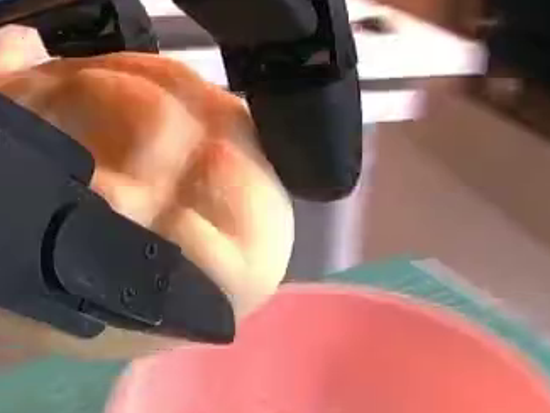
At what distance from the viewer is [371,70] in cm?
109.6

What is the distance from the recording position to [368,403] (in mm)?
384

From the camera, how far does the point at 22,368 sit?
44.6 cm

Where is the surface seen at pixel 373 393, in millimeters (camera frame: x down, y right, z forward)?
(103, 54, 384)

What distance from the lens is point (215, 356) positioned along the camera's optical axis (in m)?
0.37

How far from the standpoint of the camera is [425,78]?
113.4 centimetres

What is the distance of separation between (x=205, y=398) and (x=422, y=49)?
906 millimetres

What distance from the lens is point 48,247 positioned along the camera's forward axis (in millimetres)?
88

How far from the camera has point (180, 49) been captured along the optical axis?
1.00 metres

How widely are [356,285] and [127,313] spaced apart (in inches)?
18.39

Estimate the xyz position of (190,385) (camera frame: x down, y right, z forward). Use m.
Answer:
(0.092, -0.044, 0.353)

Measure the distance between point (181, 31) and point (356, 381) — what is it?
73.8 cm

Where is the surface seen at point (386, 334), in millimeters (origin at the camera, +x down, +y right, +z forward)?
(71, 62, 386)

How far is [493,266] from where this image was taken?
199.1 cm

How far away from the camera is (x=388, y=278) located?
22.65 inches
